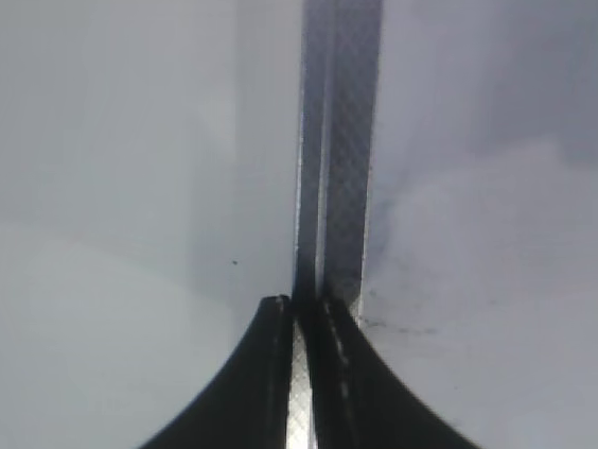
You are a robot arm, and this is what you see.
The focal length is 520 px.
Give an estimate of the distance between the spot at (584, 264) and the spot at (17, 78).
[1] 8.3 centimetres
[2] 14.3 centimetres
2
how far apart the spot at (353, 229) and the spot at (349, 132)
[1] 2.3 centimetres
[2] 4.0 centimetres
1
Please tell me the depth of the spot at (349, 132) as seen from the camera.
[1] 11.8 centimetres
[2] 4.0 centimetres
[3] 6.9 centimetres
1
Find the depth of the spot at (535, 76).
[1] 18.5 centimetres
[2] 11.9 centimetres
2
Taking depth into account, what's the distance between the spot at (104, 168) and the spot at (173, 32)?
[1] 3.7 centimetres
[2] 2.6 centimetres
1
